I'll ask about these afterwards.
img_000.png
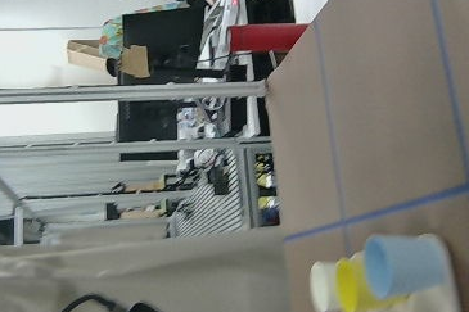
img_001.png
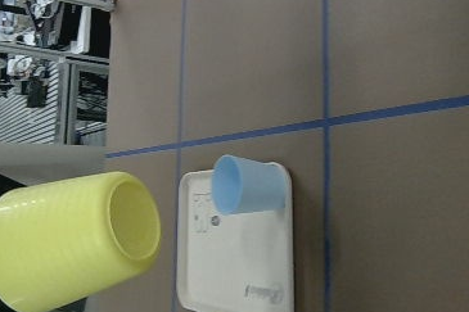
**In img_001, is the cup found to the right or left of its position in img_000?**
Left

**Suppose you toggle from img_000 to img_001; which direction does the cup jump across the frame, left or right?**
Left

